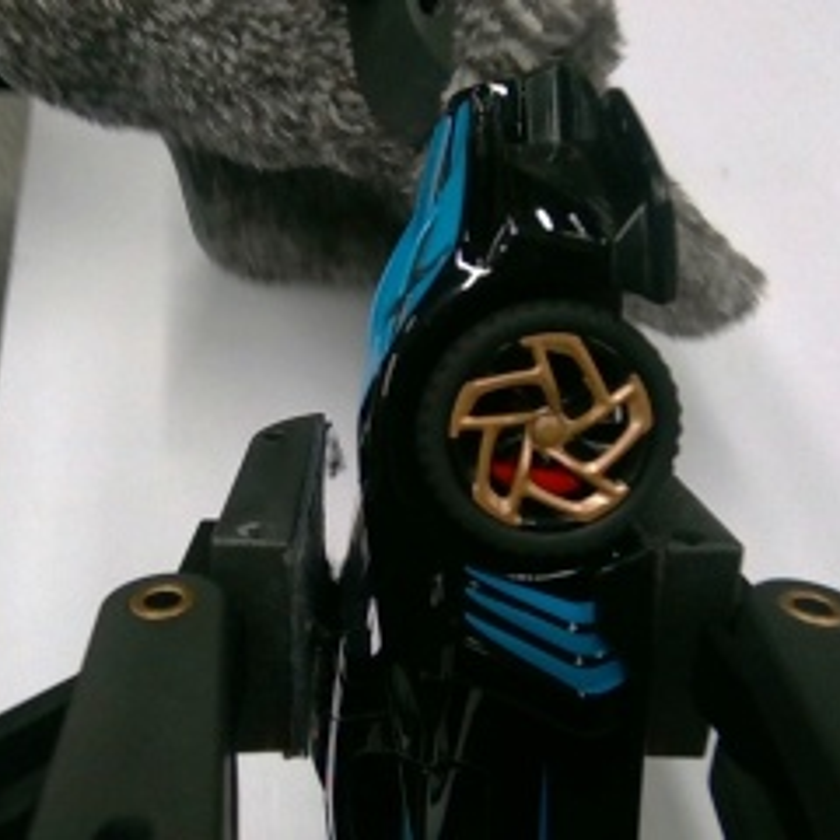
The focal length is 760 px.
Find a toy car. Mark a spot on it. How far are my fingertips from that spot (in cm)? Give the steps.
Where the fingertips would meet: pixel (423, 464), depth ≈ 11.2 cm
Toy car: pixel (519, 400), depth ≈ 7.1 cm
Ahead = object depth − fingertip depth = 7.1 − 11.2 = -4.1 cm
Right of the fingertips ≈ 0.6 cm
Down from the fingertips ≈ -0.8 cm
Straight-line distance = √(ahead² + right² + down²) = √((-4.1)² + 0.6² + (-0.8)²) = 4.2 cm
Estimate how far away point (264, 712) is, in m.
0.07
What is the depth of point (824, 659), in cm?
6.0
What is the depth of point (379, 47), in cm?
10.4
